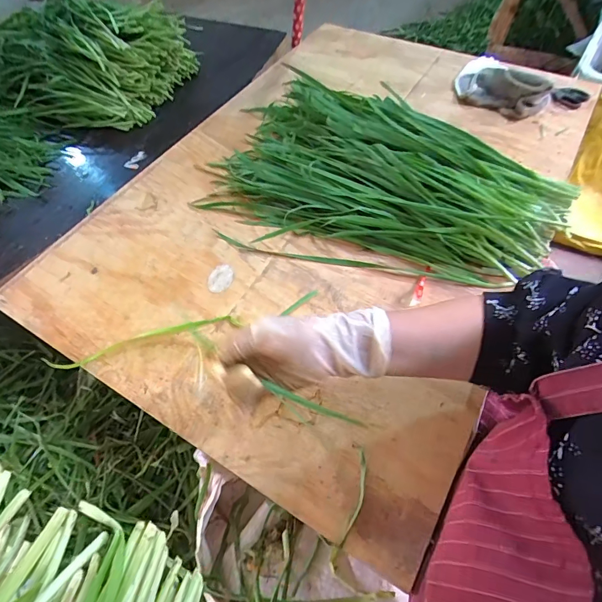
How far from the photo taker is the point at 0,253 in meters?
0.603

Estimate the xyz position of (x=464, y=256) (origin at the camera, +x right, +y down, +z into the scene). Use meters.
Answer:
(0.217, -0.059, 0.524)

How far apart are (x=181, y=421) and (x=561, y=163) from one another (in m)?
0.705

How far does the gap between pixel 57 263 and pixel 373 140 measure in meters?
0.489

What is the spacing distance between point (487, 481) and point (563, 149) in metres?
0.659

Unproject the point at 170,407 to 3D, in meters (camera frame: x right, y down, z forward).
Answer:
(-0.145, 0.118, 0.439)

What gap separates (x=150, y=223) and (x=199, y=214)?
0.075m

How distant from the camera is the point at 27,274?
21.71 inches

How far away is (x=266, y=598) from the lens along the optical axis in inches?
15.34

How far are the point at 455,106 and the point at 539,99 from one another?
0.143m

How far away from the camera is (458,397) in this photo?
1.424ft

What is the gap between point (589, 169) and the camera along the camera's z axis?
1.202m

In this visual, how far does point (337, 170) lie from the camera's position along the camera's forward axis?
589 mm

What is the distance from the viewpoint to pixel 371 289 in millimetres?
521

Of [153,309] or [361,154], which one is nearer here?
[153,309]

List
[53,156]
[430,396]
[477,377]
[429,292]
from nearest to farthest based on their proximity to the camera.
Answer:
[477,377] → [430,396] → [429,292] → [53,156]

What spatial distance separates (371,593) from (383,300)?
0.312 metres

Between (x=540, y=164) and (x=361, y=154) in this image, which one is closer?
(x=361, y=154)

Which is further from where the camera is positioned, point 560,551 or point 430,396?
point 430,396

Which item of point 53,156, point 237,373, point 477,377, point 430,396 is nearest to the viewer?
point 237,373

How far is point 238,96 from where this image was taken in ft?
2.563

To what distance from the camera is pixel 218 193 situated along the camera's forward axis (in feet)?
2.060

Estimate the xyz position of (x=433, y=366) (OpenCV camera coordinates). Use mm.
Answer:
(123, 61, 367)
